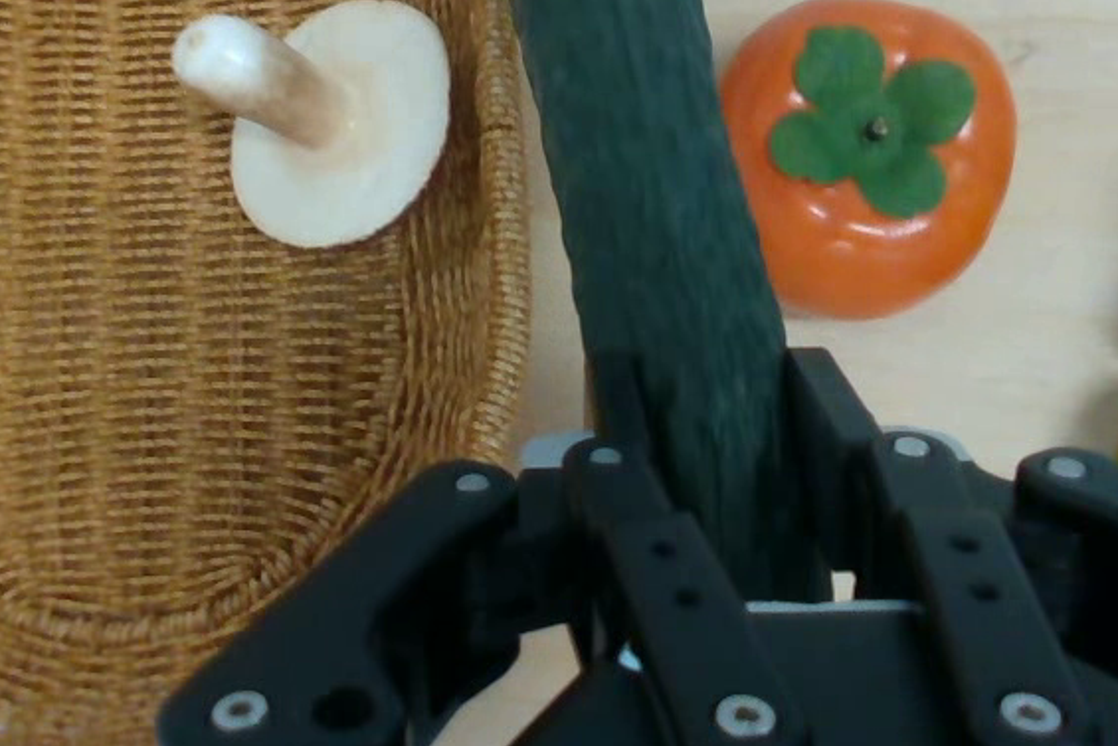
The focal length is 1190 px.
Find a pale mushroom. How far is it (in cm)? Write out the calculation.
Location: (321, 115)
Edge pixels: (306, 23), (329, 245)
Span in the image = √((329 − 306)² + (245 − 23)²) = 223 px
Physical span ≈ 6.7 cm
Depth = focal length × physical span ÷ span in the image = 1190 × 6.7 ÷ 223 = 35.8 cm
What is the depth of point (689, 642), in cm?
10.3
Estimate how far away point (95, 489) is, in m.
0.360
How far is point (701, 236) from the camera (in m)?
0.187
